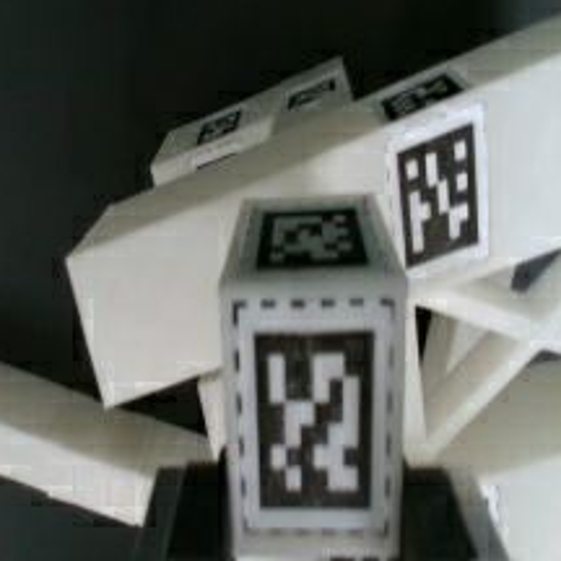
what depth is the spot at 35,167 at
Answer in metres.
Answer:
0.224 metres
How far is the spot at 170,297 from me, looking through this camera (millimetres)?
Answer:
122 millimetres
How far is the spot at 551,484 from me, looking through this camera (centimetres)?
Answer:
12.7 centimetres
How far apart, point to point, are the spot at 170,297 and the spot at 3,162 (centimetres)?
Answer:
16.1 centimetres
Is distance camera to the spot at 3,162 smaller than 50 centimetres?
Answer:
yes
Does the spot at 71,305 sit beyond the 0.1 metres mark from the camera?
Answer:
yes
